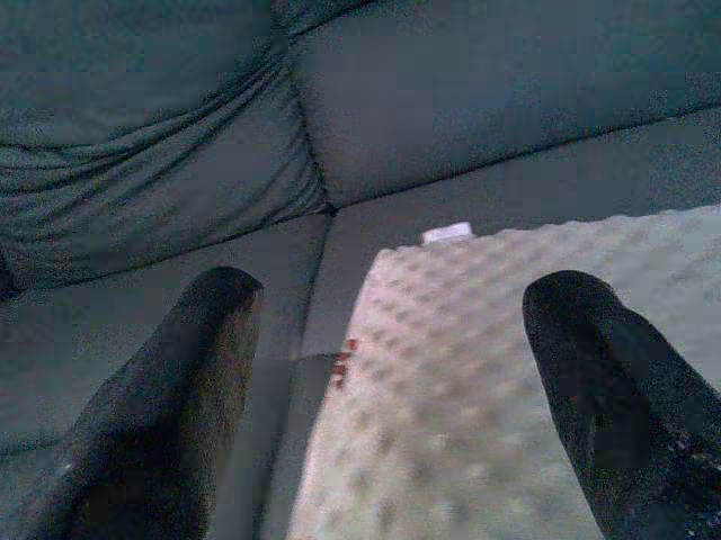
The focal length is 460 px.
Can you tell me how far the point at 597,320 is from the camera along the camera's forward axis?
7.9cm

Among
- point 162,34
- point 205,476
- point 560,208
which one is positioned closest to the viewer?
point 205,476

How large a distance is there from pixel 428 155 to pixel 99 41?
411 mm

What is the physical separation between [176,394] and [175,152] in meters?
0.594

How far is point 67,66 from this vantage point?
0.537 meters

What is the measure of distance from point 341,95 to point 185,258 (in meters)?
0.297

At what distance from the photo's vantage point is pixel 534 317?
0.102 m

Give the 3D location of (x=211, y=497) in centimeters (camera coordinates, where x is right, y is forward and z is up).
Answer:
(-2.4, 7.1, -3.6)

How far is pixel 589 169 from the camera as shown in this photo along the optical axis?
0.440 meters

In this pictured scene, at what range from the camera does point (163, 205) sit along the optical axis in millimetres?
602

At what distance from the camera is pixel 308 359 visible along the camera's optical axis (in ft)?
1.204

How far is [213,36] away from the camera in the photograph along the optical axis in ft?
1.813

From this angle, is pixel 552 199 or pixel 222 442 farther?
pixel 552 199

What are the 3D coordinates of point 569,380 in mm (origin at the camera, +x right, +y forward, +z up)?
(37, 81, -20)

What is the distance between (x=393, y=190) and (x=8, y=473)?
1.592 feet

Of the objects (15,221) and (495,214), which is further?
(15,221)

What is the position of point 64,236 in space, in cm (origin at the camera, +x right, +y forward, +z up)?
(-41.4, 62.1, 4.3)

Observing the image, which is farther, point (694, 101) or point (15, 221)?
point (15, 221)

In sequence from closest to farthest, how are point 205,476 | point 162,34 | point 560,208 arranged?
1. point 205,476
2. point 560,208
3. point 162,34

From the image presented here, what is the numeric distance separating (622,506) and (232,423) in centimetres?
6.5

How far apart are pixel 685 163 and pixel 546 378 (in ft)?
1.327

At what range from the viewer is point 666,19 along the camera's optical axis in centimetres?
48.0

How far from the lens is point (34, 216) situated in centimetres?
61.8
